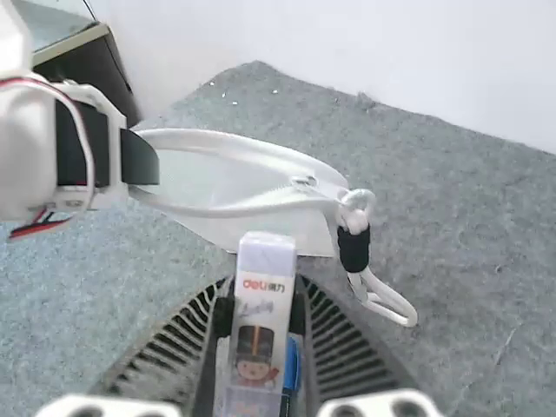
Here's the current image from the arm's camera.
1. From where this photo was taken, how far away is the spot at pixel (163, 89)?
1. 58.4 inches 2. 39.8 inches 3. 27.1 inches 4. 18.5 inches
2
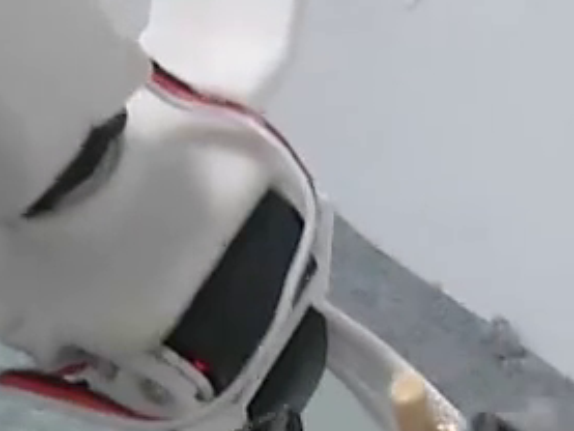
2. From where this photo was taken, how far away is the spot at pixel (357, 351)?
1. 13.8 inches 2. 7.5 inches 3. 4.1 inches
2
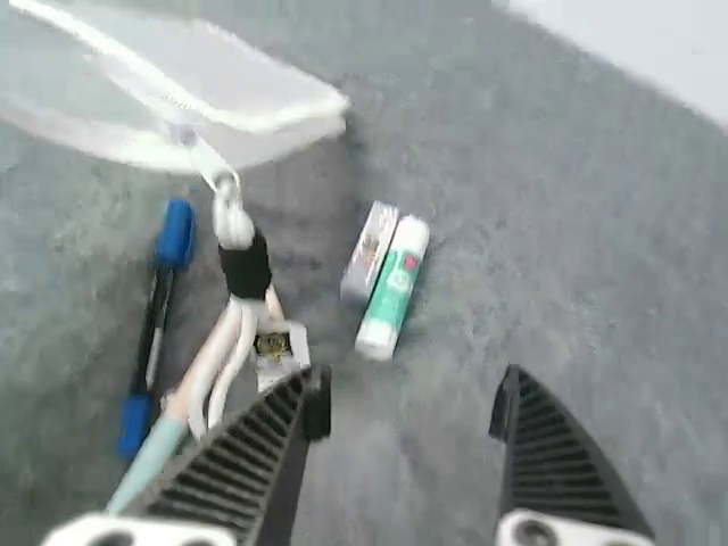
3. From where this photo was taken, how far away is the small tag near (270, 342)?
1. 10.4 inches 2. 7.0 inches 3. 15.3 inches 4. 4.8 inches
1
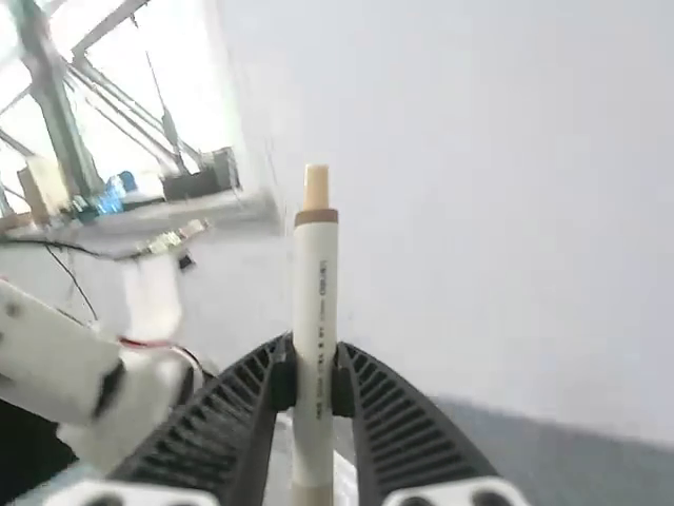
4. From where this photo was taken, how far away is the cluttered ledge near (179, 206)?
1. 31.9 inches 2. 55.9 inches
1
